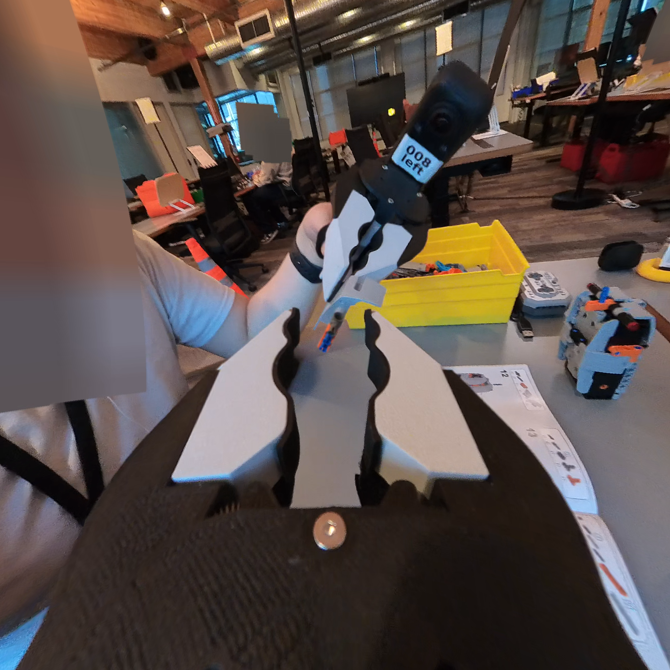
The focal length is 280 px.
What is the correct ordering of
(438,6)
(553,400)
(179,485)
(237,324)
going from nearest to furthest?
1. (179,485)
2. (553,400)
3. (237,324)
4. (438,6)

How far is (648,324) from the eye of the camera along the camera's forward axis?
0.256m

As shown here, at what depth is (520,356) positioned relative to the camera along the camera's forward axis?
394mm

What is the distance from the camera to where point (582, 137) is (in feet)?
11.362

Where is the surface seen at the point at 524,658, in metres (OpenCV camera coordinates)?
(0.025, 0.043, 0.038)

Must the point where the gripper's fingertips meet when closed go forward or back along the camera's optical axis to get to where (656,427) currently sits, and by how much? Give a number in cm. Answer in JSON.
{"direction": "forward", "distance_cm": 13.0}

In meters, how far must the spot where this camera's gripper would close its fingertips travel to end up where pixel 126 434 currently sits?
0.328

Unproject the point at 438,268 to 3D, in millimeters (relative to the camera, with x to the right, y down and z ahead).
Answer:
(218, -140, 592)

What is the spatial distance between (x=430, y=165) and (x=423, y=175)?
0.50 inches

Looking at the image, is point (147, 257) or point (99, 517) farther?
point (147, 257)

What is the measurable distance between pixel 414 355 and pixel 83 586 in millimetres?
94

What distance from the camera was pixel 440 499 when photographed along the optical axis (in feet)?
0.197

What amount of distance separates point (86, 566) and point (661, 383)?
0.494m

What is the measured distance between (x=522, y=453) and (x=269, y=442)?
6.1cm

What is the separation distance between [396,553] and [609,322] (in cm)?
33.2

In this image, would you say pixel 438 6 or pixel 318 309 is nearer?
pixel 318 309

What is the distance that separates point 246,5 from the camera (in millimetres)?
4783

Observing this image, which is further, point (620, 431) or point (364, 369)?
point (364, 369)

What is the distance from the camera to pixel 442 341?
17.83 inches

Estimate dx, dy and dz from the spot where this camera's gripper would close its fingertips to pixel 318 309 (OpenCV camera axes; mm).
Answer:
(-36, -43, 470)

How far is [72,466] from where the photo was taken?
0.285 m

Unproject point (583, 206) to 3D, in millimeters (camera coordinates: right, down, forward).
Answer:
(2187, -1127, 2469)

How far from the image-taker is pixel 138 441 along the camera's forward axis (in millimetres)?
341

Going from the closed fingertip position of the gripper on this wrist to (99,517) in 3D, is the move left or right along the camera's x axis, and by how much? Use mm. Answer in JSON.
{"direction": "left", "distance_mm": 45}

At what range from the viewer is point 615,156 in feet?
8.751

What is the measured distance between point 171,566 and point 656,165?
13.984ft

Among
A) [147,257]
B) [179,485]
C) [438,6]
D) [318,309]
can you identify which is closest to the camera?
[179,485]
